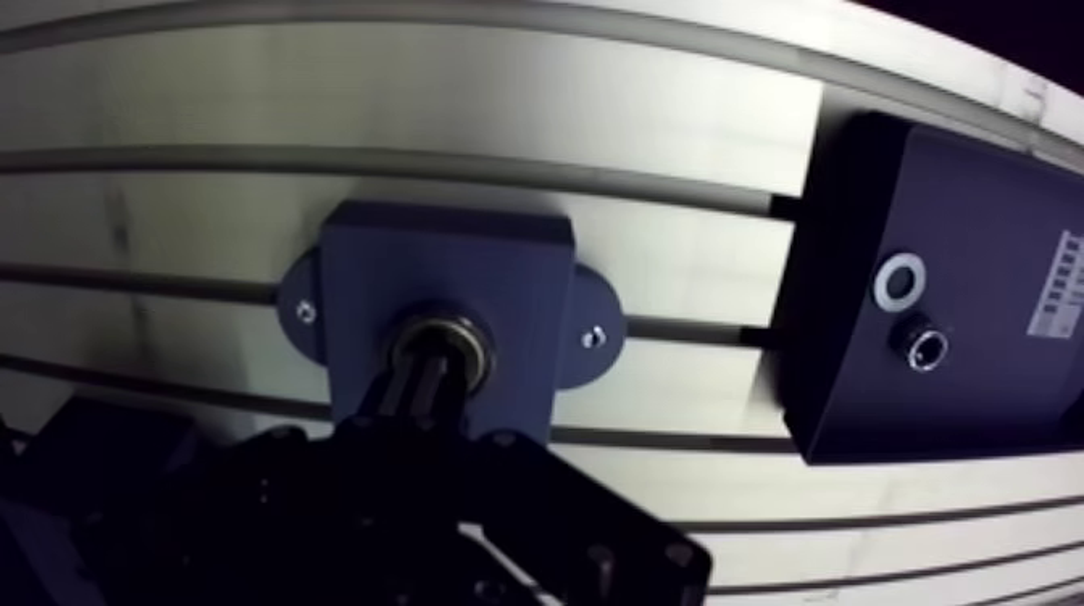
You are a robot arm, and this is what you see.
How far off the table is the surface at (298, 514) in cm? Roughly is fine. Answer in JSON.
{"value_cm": 12}
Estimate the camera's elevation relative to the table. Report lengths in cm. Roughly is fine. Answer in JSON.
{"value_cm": 19}
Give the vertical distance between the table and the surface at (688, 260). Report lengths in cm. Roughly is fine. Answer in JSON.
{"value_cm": 0}
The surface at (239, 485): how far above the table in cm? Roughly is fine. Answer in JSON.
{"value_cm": 10}
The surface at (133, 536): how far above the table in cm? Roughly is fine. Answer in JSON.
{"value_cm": 12}
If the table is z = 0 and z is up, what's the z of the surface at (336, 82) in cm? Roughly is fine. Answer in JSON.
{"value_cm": 0}
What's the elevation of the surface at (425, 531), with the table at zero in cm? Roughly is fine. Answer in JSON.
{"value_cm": 12}
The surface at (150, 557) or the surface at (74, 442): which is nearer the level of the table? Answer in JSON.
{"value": "surface at (74, 442)"}
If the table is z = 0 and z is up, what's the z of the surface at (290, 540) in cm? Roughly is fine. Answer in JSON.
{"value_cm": 12}
